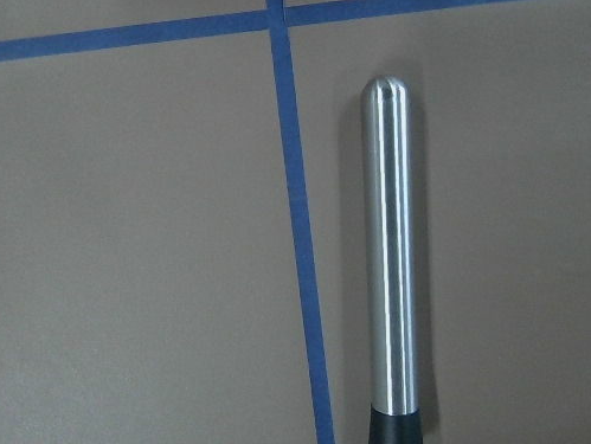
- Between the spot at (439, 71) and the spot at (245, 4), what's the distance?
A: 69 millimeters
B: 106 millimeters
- B
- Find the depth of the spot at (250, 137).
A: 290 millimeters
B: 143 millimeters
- A
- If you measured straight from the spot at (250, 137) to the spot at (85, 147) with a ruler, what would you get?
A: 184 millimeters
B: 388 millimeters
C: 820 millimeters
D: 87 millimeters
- D
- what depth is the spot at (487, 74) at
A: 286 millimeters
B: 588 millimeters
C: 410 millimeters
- A
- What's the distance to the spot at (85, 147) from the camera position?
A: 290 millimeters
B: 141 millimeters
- A
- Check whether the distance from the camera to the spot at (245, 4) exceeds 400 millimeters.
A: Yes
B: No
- B
